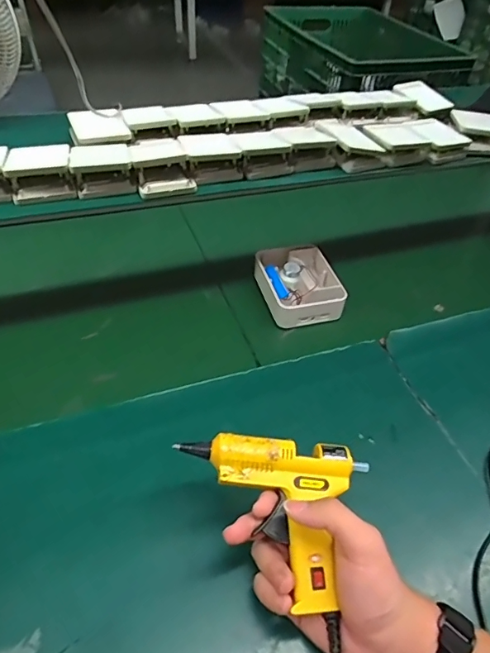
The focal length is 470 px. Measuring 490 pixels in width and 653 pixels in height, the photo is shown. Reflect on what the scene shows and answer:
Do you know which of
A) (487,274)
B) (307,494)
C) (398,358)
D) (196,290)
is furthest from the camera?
(487,274)

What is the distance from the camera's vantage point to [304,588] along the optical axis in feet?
1.143

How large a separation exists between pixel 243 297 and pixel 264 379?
0.160m

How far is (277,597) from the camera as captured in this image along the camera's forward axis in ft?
1.143

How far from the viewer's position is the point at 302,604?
13.54 inches

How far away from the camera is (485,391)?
1.806 feet

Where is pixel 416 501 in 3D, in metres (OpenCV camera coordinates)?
(0.169, 0.172, 0.458)

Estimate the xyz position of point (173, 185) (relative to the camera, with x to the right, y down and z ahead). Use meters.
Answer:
(-0.125, -0.249, 0.828)

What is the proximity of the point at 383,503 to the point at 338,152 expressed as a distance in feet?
2.328

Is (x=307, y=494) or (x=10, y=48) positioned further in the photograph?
(x=10, y=48)

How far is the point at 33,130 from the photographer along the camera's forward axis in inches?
37.06

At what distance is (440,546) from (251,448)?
20.7cm

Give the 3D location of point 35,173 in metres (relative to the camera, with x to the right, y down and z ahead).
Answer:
(-0.347, -0.253, 0.787)

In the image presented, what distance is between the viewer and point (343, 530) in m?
0.332

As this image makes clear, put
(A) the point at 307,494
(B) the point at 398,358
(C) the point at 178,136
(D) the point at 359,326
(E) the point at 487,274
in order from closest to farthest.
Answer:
(A) the point at 307,494 < (B) the point at 398,358 < (D) the point at 359,326 < (E) the point at 487,274 < (C) the point at 178,136

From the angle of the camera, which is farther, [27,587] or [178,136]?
[178,136]

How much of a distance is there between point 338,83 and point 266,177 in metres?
0.687

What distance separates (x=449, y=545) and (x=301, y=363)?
0.243 meters

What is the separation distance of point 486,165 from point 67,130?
2.917 feet

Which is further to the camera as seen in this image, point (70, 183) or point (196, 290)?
point (70, 183)

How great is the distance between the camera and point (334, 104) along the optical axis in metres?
1.072

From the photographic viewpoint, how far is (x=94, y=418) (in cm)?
48.8

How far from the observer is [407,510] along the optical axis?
17.84 inches
